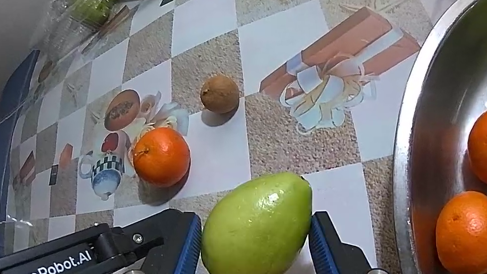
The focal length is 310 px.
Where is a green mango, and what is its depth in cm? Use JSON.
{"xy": [257, 231], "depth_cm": 10.5}
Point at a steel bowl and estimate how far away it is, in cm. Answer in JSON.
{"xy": [418, 118], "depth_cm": 11.9}
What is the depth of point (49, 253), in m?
0.080
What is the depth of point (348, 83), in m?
0.172
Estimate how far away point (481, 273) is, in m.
0.092
